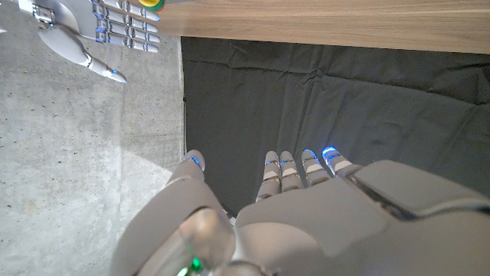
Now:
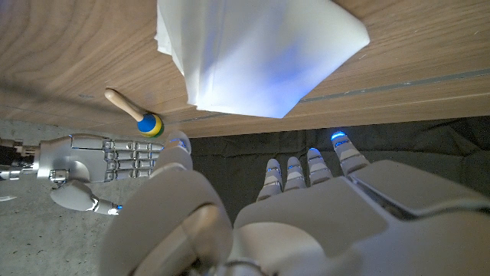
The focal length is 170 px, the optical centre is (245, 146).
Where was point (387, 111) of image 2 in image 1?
[421, 25]
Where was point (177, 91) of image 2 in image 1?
out of view
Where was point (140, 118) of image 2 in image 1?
out of view
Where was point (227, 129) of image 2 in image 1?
[236, 26]
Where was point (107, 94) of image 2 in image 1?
out of view
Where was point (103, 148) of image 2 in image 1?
[97, 2]
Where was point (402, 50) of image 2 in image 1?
out of view
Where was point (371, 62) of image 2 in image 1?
out of view
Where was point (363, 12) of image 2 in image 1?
out of view
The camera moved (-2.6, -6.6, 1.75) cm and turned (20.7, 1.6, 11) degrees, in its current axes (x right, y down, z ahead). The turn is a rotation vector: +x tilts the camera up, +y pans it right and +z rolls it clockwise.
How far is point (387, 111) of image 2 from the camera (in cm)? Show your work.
Match in image 1: (421, 25)
Lens distortion: small, but non-square pixels can throw off triangulation
Depth ≈ 36.3 cm
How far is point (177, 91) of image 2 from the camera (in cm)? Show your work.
Match in image 1: out of view, so can't triangulate
Depth ≈ 29.1 cm
